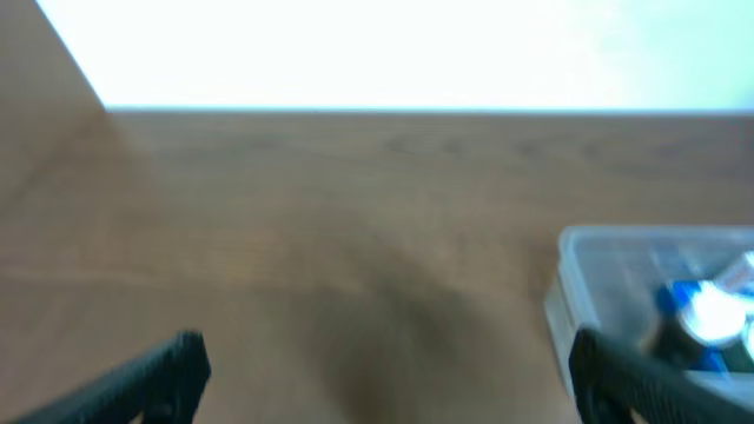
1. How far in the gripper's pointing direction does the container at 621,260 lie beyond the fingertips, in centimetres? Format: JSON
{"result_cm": 22.9}
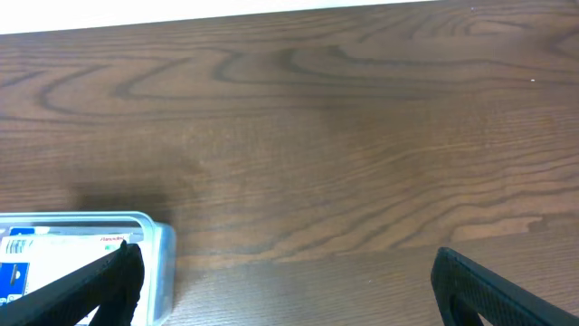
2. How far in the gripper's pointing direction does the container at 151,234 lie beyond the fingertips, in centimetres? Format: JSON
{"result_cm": 18.0}
